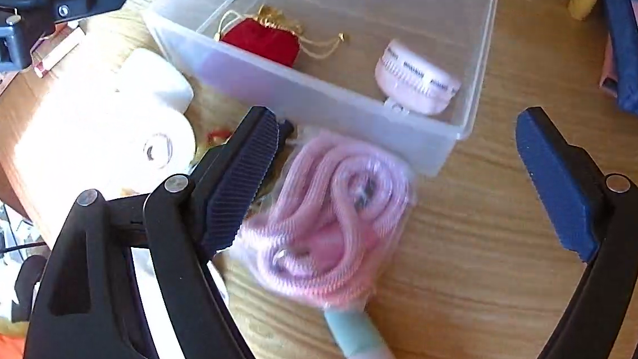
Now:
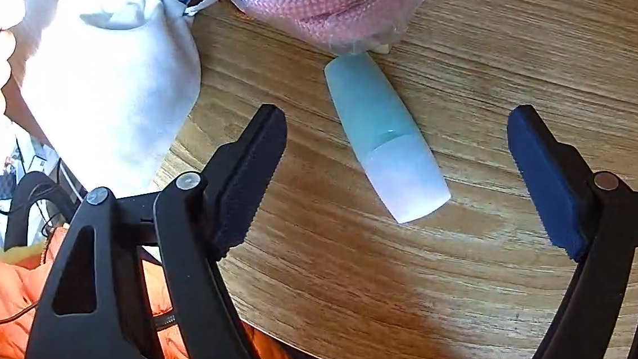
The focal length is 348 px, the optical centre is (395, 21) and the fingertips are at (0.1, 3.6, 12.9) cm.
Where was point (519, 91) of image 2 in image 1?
[459, 309]
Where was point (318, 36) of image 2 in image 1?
[317, 303]
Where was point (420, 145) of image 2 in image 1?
[388, 354]
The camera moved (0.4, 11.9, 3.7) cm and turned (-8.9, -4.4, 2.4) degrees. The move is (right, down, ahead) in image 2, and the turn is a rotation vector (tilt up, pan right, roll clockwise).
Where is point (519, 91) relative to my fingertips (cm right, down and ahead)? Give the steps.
Match in image 1: (459, 309)
Lens distortion: too large to triangulate
Estimated depth ≈ 14.3 cm
Right of the camera ≈ 5.4 cm
Down from the camera ≈ 3.1 cm
From the fingertips = (right, down, depth) - fingertips = (5.4, 3.1, 14.3) - (0.1, 3.6, 12.9) = (5.3, -0.5, 1.4) cm
Between the fingers? no
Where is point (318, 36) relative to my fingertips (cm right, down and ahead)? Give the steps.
Match in image 1: (317, 303)
Lens distortion: too large to triangulate
Estimated depth ≈ 12.1 cm
Right of the camera = (x - centre x) * depth / focal length = (318 - 395) * 12.1 / 348 = -2.7 cm
Down from the camera = (y - centre y) * depth / focal length = (36 - 21) * 12.1 / 348 = 0.5 cm
From the fingertips = (right, down, depth) - fingertips = (-2.7, 0.5, 12.1) - (0.1, 3.6, 12.9) = (-2.8, -3.1, -0.8) cm
Between the fingers? no
